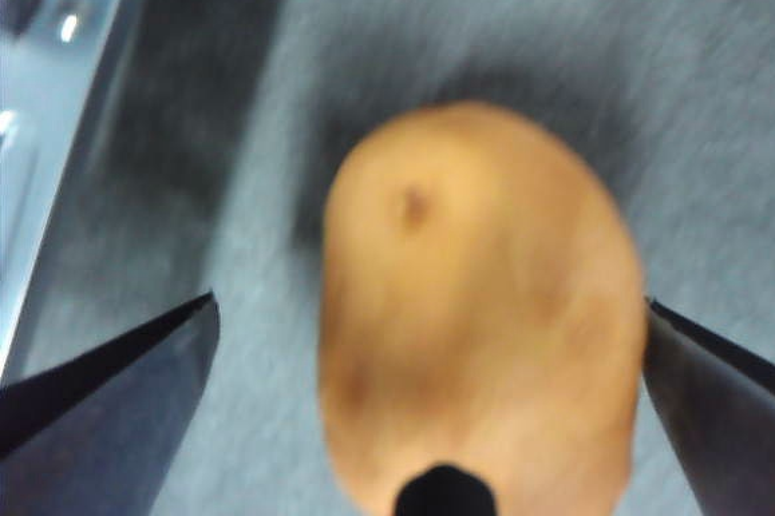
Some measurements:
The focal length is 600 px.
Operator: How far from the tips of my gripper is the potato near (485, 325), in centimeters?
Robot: 3.8
